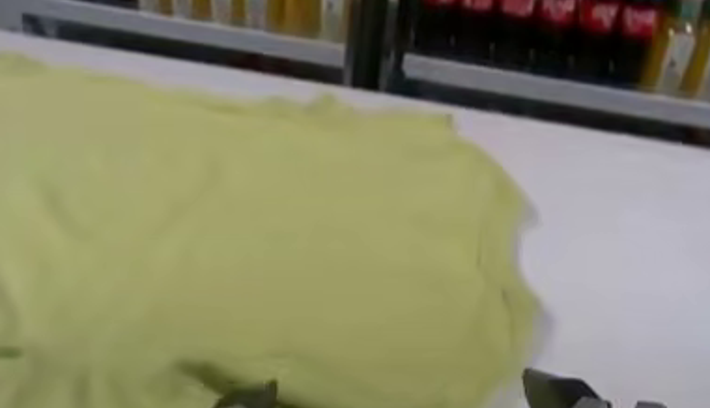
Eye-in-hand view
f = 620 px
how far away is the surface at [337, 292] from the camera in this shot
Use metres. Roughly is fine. 0.35
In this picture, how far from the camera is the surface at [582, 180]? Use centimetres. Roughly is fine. 55
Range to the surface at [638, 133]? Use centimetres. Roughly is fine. 134
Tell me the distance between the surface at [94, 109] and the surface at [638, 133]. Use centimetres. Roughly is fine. 115
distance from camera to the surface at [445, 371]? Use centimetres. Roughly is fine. 30
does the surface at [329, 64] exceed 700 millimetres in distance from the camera yep
